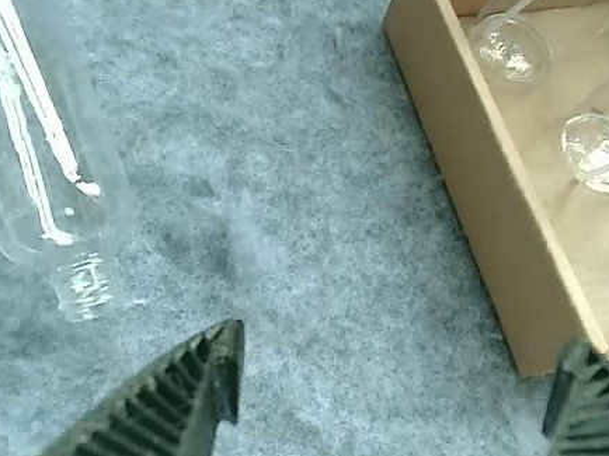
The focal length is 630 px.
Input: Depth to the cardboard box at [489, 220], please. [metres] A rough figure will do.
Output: 0.22 metres.
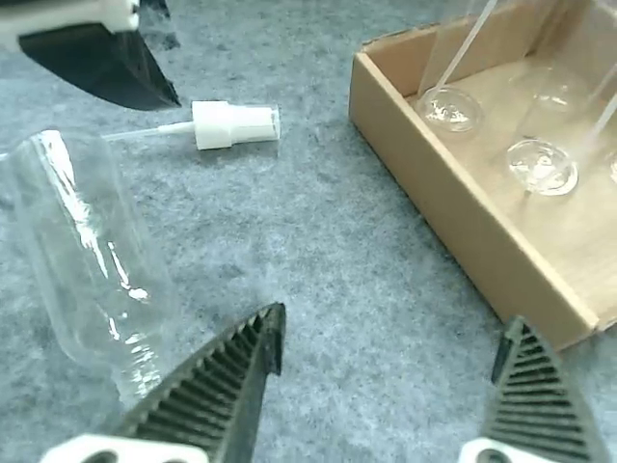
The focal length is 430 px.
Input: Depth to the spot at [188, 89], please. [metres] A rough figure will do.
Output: 0.24 metres.
